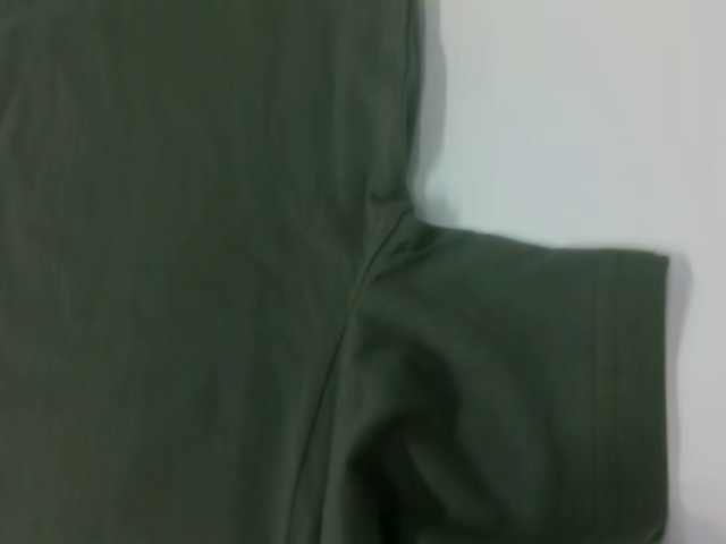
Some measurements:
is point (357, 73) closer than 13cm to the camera No.
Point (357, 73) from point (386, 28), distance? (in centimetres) 2.3cm.
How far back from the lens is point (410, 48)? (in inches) 11.5in.
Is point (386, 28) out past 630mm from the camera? No.
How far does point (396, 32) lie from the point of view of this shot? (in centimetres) 30.0cm.
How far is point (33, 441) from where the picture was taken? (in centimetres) 31.1cm.
